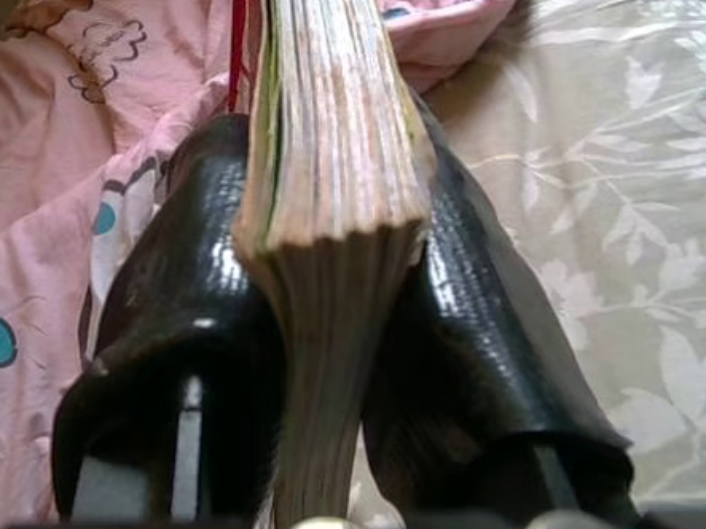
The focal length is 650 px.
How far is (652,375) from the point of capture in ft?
1.261

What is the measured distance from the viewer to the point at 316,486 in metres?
0.084

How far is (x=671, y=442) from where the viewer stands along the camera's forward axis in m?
0.365

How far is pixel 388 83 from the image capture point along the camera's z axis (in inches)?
2.74

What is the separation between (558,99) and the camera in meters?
0.504

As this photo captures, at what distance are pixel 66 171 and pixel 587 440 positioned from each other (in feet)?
1.970

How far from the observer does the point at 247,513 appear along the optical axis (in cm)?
7.6

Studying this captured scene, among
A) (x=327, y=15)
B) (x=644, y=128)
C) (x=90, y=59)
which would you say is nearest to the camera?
(x=327, y=15)

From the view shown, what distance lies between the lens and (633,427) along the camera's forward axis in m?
0.372

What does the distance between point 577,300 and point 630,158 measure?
0.393 feet

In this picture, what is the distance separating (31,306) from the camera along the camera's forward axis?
0.438 meters

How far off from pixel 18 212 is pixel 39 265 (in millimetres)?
144

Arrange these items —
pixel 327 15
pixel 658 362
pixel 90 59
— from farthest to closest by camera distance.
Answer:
pixel 90 59
pixel 658 362
pixel 327 15

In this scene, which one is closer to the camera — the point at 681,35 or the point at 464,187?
the point at 464,187

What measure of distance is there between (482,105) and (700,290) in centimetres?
21.1

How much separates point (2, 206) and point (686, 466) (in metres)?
0.578

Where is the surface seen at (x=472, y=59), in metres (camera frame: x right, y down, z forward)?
(0.102, -0.176, 0.546)

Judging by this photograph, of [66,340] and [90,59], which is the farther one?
[90,59]

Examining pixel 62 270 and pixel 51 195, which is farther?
pixel 51 195

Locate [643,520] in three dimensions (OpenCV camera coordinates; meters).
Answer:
(0.026, 0.023, 0.060)

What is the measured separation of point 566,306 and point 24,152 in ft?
1.743

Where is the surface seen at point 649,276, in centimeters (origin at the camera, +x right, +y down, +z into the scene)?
(18.3, 0.7, 41.4)

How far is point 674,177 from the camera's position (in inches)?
17.56
